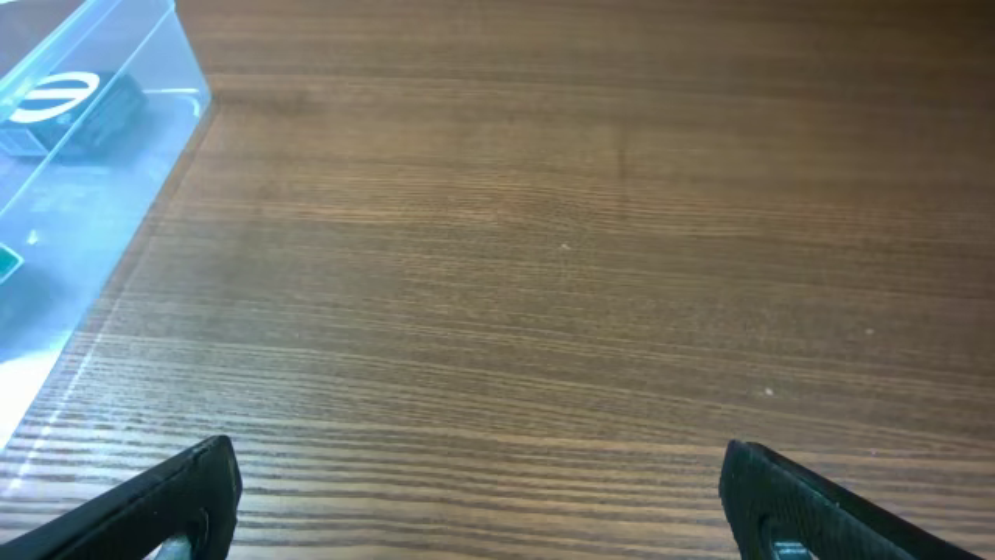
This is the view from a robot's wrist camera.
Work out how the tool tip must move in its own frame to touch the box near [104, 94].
19.8 centimeters left, 5.1 centimeters up, 19.6 centimeters forward
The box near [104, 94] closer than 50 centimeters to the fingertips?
Yes
